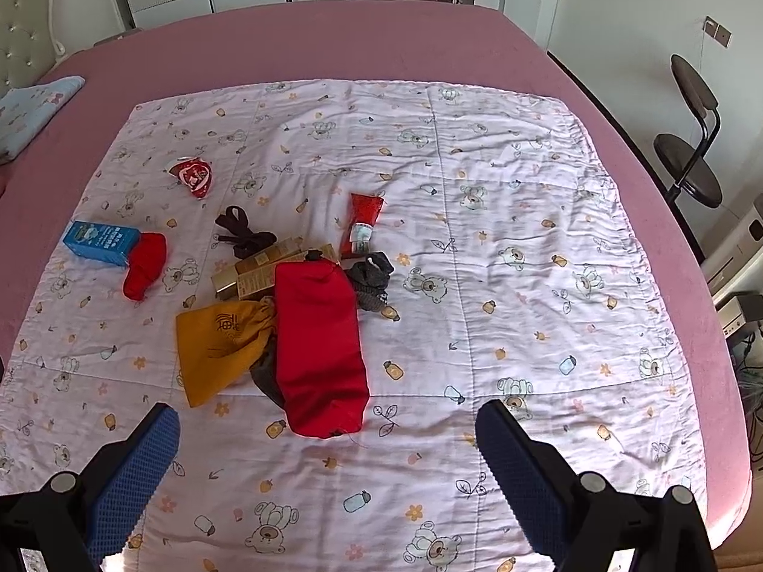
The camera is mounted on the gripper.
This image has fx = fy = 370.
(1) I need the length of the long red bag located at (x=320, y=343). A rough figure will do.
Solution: 18 centimeters
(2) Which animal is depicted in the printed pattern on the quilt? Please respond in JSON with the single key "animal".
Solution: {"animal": "bear"}
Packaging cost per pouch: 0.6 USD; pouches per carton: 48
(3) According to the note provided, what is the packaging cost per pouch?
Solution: The packaging cost per pouch is 0.6 USD.
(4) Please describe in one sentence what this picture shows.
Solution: Two gripper fingers extend over a bed covered with a printed quilt, on which fabric pouches, boxes and small packets are lying, while a dark chair stands to the right.
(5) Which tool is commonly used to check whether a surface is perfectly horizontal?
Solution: A spirit level
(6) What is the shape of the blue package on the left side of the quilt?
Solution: The blue package is rectangular.
